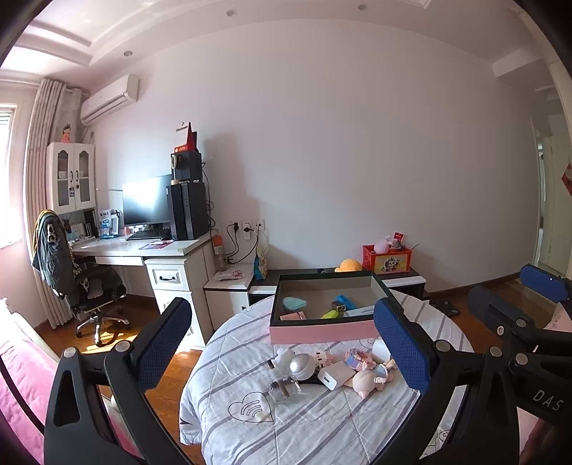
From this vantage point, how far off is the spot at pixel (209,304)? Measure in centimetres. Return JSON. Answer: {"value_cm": 136.8}
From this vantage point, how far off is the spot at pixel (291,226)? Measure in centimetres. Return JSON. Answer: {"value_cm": 161.1}
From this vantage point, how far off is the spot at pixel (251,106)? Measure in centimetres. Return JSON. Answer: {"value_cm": 146.3}
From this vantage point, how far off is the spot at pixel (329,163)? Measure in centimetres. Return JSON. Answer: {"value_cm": 150.6}
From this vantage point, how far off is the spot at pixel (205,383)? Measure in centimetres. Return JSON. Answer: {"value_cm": 29.8}
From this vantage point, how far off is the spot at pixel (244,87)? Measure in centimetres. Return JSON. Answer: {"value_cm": 143.5}
